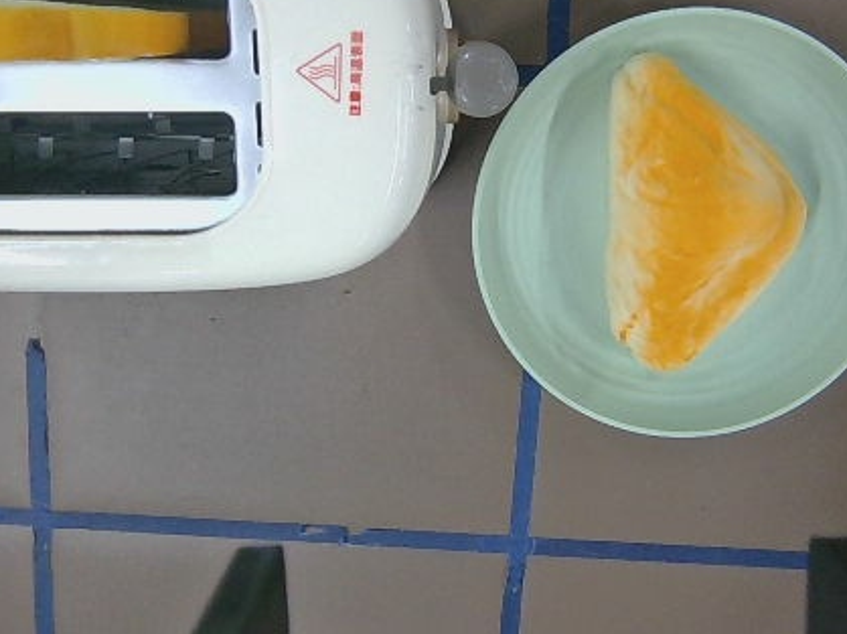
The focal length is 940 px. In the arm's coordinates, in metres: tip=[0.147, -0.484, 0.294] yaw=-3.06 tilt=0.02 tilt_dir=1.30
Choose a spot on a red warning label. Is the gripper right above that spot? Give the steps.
Red warning label: pixel (321, 67)
Spot straight below the gripper: (502, 277)
Offset right in the image ≈ -0.056 m
Offset up in the image ≈ 0.091 m
Image right, in the arm's axes = (cos(yaw), sin(yaw)) = (cos(-3.06), sin(-3.06)) = (-0.997, -0.082)
Image up, in the arm's axes = (-sin(yaw), cos(yaw)) = (0.082, -0.997)
Move = offset right · image right + offset up · image up = -0.056 · (-0.997, -0.082) + 0.091 · (0.082, -0.997) = (0.063, -0.086) m
New position = tip + move = (0.147, -0.484) + (0.063, -0.086) = (0.210, -0.570) m
Length of the move = √(0.063² + (-0.086)²) = 0.107 m
Lined up (within 0.02 m)? 0.107 ≥ 0.02, so no
